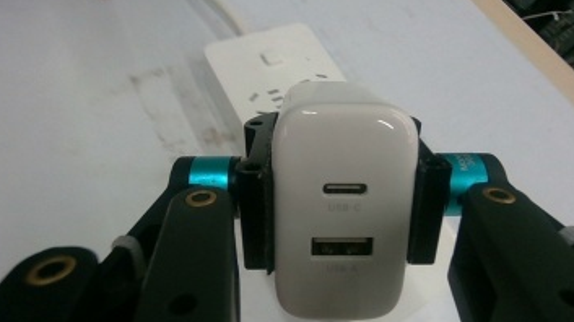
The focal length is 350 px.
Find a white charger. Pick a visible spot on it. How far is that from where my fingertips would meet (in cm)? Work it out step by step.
Where the fingertips would meet: pixel (328, 181), depth ~ 11.2 cm
White charger: pixel (345, 140), depth ~ 8.2 cm
Forward = object depth - fingertip depth = 8.2 - 11.2 = -3.0 cm
Right of the fingertips ~ 0.2 cm
Down from the fingertips ~ -1.1 cm
Total distance = sqrt(forward**2 + right**2 + down**2) = sqrt((-3.0)**2 + 0.2**2 + (-1.1)**2) = 3.2 cm
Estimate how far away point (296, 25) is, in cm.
27.5
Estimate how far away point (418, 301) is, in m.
0.193
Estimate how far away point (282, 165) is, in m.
0.084
